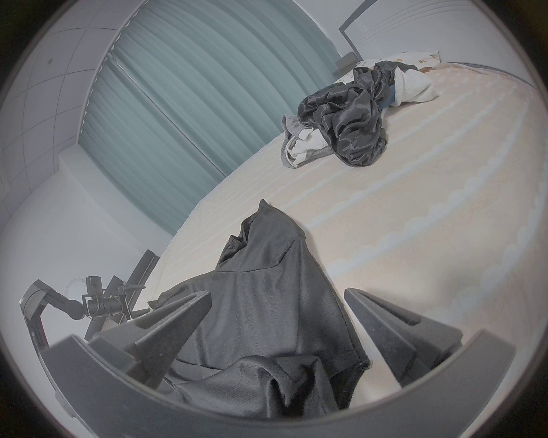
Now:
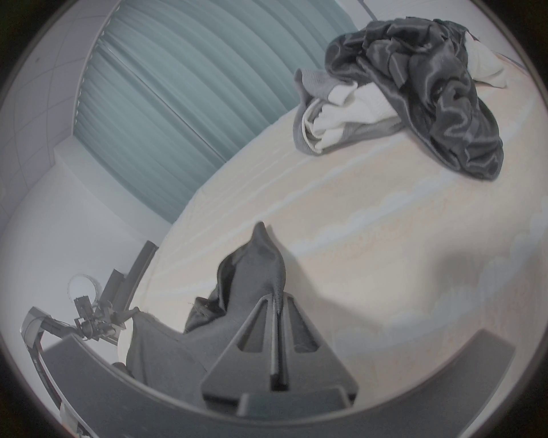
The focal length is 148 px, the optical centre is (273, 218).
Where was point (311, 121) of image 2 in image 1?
[290, 149]
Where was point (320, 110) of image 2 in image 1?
[295, 142]
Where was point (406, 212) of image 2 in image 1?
[324, 185]
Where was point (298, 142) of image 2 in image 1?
[283, 160]
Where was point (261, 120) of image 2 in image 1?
[257, 140]
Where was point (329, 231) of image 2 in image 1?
[295, 199]
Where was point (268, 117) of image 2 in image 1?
[263, 138]
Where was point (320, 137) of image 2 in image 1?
[295, 157]
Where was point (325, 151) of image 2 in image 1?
[299, 165]
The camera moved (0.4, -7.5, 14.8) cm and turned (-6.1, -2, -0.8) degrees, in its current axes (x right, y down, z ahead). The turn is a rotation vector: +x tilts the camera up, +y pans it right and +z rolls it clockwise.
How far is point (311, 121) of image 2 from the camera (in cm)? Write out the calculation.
Same point in image 1: (290, 149)
Lens distortion: too large to triangulate
Depth: about 19.5 cm
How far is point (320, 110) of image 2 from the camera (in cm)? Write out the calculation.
Same point in image 1: (295, 142)
Lens distortion: too large to triangulate
Depth: about 17.7 cm
